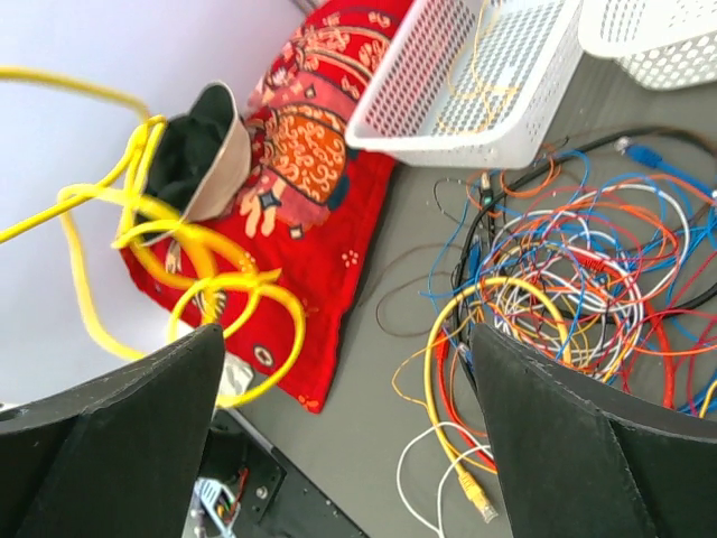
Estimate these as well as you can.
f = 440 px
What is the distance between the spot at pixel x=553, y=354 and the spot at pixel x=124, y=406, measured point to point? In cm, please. 37.9 cm
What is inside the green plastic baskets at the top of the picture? The baskets are white, not green.
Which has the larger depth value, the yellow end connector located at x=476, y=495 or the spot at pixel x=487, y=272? the spot at pixel x=487, y=272
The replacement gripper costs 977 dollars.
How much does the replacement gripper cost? The replacement gripper costs 977 dollars.
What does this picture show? Two dark gripper fingers are seen over a grey surface with a tangle of colourful cables, white plastic baskets, a patterned red cloth and a looped yellow cable.
